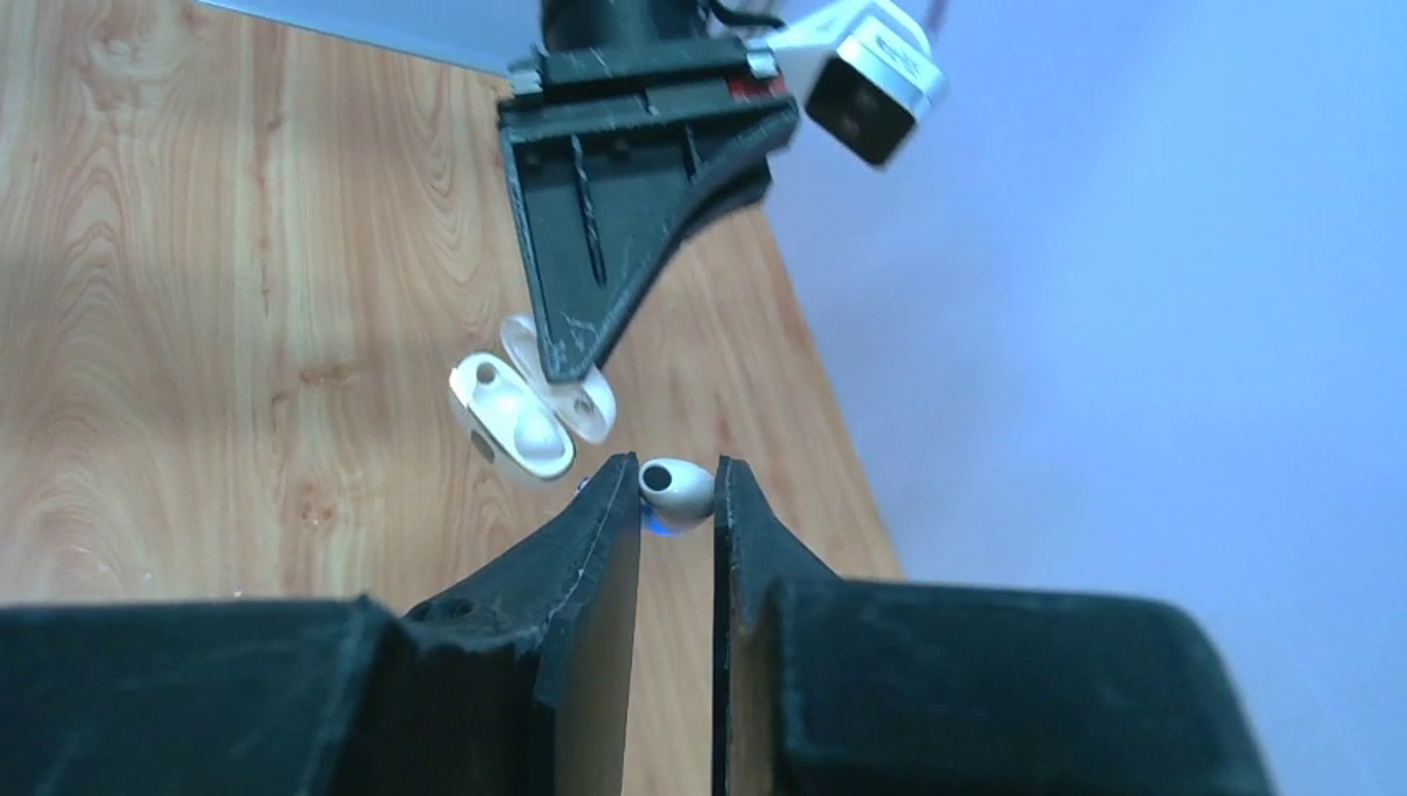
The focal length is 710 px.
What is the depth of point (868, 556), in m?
0.581
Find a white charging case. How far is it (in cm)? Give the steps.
Position in the image: (515, 410)
Endpoints: (485, 352), (575, 449)
Apparent span = √((575 - 485)² + (449 - 352)²) = 132 px
Actual span ≈ 4.5 cm
Distance from the camera = focal length × actual span / apparent span = 710 × 4.5 / 132 = 24.2 cm
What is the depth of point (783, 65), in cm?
25.1
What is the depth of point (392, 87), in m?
0.586
